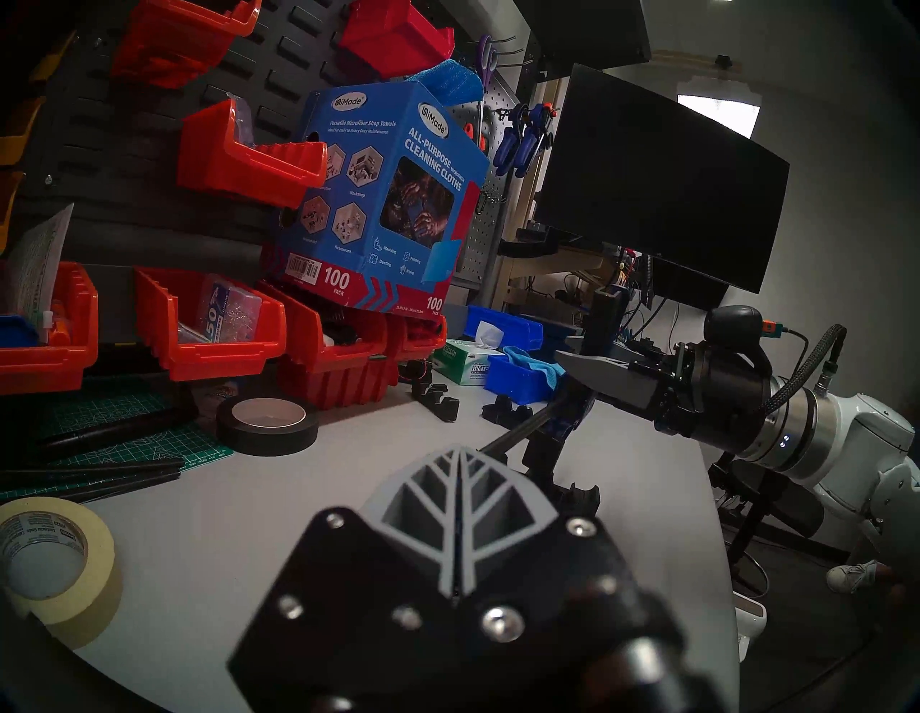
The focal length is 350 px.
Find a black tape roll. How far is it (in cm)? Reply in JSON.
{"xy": [257, 427], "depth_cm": 34.0}
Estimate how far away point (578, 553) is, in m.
0.067
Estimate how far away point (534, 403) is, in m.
0.745
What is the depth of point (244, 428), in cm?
33.1
